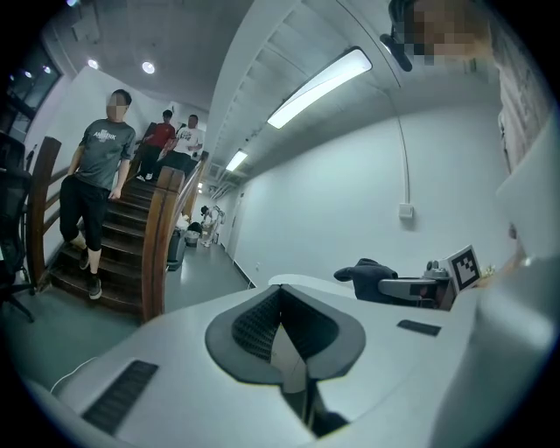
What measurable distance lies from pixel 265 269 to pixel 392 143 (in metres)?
2.04

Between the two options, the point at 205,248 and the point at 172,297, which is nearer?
the point at 172,297

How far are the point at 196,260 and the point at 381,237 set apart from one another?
3103 millimetres

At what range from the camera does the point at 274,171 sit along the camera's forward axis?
93.83 inches

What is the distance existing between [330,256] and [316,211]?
48.7 centimetres

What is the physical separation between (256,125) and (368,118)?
167.2 centimetres

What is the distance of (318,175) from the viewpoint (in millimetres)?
1423

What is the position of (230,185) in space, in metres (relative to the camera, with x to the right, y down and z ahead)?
(-1.869, -1.356, 4.547)

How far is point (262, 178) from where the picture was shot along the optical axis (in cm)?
271.9

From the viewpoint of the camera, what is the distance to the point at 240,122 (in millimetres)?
1855

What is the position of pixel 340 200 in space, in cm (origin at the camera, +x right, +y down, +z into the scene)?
(52.8, -20.1, 112.7)

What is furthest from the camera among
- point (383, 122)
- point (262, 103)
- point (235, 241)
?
point (235, 241)

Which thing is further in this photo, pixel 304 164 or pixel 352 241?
pixel 304 164

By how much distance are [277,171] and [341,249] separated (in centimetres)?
177.9

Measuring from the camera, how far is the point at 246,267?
7.848ft

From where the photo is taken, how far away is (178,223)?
1.83 m

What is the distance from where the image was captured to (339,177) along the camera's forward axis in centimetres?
118.5

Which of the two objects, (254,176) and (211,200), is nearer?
(254,176)

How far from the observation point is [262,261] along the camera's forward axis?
1956mm

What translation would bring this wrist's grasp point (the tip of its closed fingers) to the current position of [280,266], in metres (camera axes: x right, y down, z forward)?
(-0.027, 0.483, 1.483)

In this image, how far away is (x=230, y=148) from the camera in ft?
8.73

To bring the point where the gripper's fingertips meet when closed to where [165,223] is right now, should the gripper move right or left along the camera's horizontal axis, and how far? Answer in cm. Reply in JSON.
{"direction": "left", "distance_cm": 76.7}

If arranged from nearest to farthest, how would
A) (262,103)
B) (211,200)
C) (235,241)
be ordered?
(262,103), (235,241), (211,200)

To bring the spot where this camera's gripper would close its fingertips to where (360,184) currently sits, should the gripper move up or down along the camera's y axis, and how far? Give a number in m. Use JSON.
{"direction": "up", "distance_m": 0.382}

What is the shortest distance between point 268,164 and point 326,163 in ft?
5.41

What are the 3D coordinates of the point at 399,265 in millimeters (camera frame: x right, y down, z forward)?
(736, 266, 651)

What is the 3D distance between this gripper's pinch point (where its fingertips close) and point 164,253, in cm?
100.3
